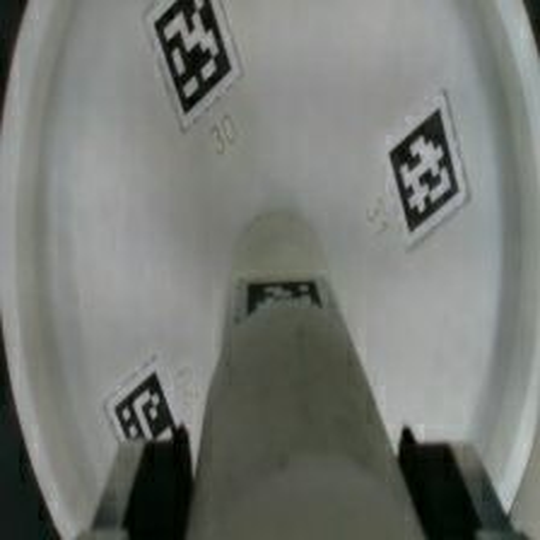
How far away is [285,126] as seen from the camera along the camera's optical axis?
137mm

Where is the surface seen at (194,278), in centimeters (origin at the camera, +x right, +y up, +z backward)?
(-3.1, -0.3, -14.7)

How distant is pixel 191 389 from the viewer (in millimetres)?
154

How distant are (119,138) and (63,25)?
0.087ft

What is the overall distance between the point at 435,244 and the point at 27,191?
146 mm

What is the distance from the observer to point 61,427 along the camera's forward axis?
150mm

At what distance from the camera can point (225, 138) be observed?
0.452 ft

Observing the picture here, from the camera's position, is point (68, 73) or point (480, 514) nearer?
point (480, 514)

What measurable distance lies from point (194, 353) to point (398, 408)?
8.4cm

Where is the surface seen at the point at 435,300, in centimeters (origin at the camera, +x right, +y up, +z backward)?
(6.2, -0.8, -14.8)

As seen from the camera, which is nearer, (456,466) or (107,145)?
(456,466)

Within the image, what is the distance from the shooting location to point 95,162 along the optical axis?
0.455 ft

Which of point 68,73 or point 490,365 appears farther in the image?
point 490,365

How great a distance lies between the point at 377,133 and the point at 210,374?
83 mm

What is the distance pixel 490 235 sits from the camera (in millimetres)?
143

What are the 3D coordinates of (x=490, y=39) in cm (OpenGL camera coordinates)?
(7.2, 4.2, -12.7)

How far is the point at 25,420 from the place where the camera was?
14.2 cm

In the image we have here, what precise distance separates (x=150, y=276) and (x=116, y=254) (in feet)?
0.043

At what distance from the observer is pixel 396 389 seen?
154 mm

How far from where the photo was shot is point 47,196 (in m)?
0.135

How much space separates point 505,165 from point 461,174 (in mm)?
15

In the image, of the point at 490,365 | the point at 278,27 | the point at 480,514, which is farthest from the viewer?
the point at 490,365

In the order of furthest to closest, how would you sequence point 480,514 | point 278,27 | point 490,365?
point 490,365, point 278,27, point 480,514
